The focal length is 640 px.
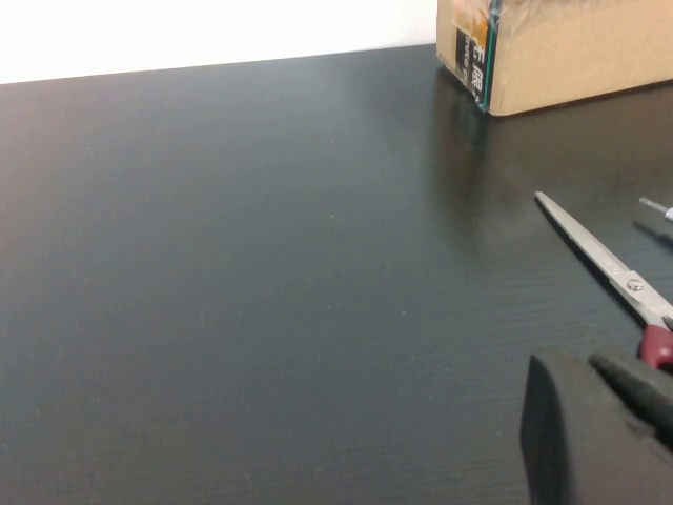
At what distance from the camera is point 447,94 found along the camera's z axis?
0.503 meters

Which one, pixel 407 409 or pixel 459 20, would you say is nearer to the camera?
pixel 407 409

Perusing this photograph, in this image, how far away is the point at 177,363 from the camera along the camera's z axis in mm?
306

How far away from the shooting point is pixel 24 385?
0.302 m

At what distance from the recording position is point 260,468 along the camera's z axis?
26.1 cm

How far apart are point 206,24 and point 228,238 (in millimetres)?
264

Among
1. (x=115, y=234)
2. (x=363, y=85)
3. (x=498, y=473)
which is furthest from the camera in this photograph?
(x=363, y=85)

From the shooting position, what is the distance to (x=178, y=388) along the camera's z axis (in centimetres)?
29.4

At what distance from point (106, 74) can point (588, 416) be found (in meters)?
0.570

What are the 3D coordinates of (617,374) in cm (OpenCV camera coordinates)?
(4.5, 1.7, 10.1)

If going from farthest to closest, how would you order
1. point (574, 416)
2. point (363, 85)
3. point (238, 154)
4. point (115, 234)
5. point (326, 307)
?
point (363, 85) > point (238, 154) > point (115, 234) > point (326, 307) > point (574, 416)

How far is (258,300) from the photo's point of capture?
0.335 meters

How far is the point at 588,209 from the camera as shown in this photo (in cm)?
37.9

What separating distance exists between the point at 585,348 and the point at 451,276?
76 mm

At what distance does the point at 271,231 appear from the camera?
14.96 inches

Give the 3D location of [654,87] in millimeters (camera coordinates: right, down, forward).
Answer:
(244, -136, 488)

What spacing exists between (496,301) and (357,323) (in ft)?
0.237

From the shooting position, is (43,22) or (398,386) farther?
(43,22)

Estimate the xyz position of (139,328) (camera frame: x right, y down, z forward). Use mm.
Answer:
(-98, 31, 325)

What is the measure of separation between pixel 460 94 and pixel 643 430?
0.450 meters

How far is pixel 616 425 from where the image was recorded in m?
0.083

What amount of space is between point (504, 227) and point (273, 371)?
162 mm

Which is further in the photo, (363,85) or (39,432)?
(363,85)
